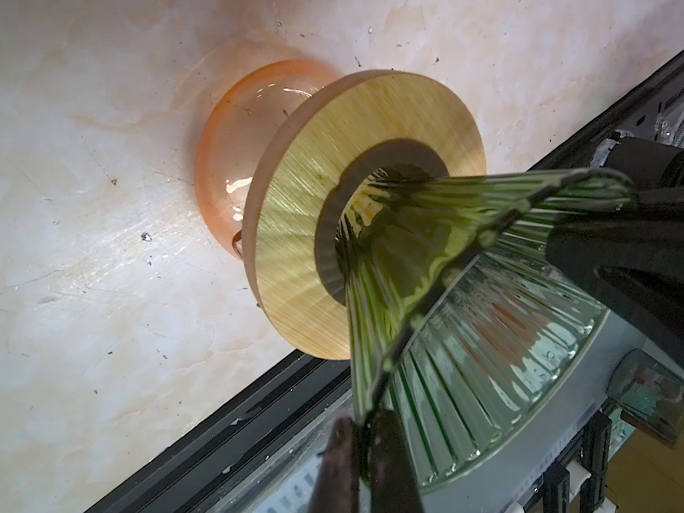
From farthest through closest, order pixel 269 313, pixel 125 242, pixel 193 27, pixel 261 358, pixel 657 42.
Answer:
pixel 657 42 → pixel 261 358 → pixel 125 242 → pixel 193 27 → pixel 269 313

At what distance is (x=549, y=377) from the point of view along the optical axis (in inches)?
5.68

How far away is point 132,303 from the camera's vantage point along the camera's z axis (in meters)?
0.216

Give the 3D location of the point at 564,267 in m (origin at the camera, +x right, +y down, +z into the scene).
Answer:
(0.068, 0.003, 0.125)

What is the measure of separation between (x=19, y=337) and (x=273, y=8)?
7.13 inches

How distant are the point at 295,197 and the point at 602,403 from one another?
2.478 ft

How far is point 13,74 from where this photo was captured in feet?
0.504

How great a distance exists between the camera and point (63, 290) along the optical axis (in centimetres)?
19.6

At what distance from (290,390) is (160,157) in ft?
0.568

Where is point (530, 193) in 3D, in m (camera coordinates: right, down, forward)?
(0.041, -0.013, 0.088)

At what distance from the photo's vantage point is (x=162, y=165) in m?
0.194

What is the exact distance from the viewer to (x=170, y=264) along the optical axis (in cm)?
21.6

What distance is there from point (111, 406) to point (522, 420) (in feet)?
0.673

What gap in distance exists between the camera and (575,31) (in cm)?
30.4

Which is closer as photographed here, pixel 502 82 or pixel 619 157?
pixel 502 82

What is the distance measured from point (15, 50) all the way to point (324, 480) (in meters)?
0.175

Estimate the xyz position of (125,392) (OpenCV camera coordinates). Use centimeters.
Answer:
(-11.5, 6.6, 23.5)

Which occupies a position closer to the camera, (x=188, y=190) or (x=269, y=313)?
(x=269, y=313)

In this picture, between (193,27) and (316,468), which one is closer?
(193,27)

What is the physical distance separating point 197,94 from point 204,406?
174 mm

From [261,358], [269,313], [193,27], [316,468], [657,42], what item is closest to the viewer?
[269,313]

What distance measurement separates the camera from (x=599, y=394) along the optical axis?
26.08 inches

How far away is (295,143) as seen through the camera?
0.385ft
